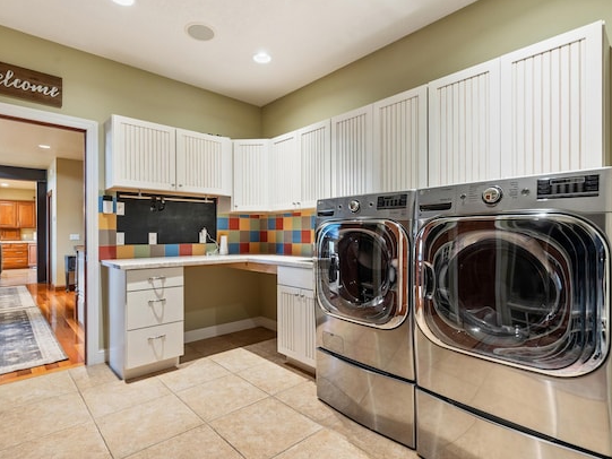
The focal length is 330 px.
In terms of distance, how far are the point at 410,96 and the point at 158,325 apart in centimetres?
246

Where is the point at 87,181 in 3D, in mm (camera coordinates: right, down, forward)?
(-1868, -411, 2716)

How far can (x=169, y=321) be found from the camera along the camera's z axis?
8.48 ft

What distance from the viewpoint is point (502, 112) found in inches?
72.2

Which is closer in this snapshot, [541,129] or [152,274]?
[541,129]

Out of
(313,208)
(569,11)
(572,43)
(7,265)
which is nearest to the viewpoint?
(572,43)

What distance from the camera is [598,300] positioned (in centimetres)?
125

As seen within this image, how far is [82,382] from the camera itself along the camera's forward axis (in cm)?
239

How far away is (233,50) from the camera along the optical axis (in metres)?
2.74

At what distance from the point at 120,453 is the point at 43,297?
5.11 metres

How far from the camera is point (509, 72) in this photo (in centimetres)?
181

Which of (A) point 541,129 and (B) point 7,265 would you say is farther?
(B) point 7,265

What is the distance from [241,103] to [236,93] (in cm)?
23

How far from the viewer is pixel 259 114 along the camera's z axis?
4028 millimetres

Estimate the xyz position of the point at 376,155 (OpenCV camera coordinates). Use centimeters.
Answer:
(49, -52, 238)

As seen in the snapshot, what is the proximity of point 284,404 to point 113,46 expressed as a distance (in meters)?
3.04

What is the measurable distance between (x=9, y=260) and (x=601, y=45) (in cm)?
1231

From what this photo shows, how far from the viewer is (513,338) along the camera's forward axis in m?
1.44

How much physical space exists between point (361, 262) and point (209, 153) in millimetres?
2007

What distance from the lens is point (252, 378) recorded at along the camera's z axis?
8.32 ft

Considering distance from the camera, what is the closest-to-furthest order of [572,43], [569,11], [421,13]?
[572,43]
[569,11]
[421,13]

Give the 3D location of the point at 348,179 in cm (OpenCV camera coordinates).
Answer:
(32, -39, 258)

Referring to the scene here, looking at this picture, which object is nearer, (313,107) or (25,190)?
(313,107)
